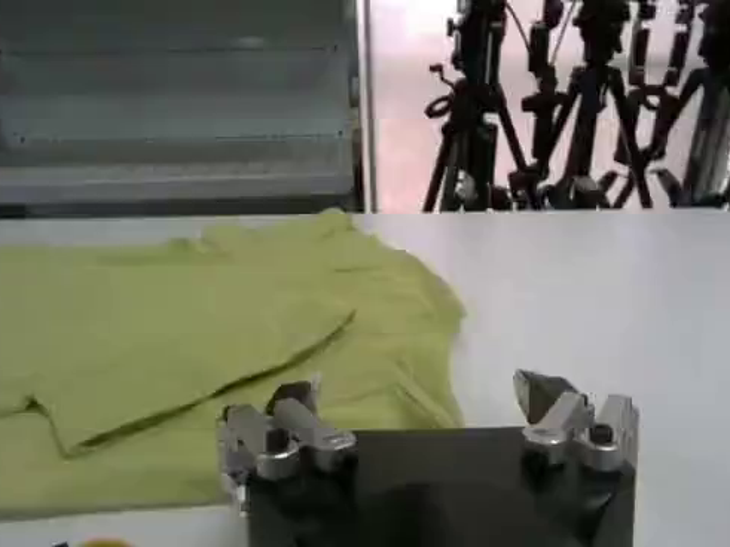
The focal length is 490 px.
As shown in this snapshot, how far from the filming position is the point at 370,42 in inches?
46.77

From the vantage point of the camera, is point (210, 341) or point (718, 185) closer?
point (210, 341)

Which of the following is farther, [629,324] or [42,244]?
[42,244]

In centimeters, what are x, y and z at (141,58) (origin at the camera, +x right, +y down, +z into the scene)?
(-52.4, -50.7, 122.0)

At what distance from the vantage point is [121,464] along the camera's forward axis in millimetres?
233

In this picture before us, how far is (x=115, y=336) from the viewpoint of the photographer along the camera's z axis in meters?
0.336

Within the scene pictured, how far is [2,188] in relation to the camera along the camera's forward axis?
0.992 metres

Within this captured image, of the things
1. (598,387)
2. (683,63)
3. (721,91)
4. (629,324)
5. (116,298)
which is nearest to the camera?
(598,387)

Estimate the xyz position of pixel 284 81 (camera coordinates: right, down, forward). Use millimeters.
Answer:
(-192, -466, 1224)

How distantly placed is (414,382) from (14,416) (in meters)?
0.210

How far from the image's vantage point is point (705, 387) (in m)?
0.252

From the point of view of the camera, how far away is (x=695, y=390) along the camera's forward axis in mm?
250

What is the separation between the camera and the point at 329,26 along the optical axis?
1173 mm

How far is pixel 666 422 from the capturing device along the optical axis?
23.0 centimetres

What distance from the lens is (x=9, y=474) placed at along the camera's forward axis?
0.233 meters

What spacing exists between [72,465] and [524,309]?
274mm

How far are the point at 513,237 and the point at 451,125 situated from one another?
25.15 inches

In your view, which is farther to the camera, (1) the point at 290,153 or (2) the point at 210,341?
(1) the point at 290,153

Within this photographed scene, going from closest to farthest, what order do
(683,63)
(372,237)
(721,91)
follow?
(372,237) → (721,91) → (683,63)

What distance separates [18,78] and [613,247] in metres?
1.403

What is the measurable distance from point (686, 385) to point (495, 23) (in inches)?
29.85

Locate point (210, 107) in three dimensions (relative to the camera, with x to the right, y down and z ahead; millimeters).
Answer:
(-377, -407, 1256)

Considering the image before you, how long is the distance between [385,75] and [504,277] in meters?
0.955
